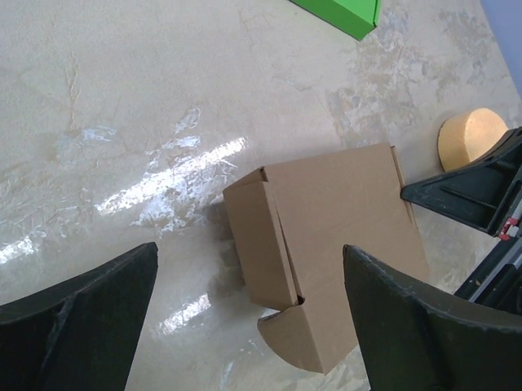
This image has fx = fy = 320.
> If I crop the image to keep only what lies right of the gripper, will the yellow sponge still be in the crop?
yes
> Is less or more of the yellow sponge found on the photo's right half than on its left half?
more
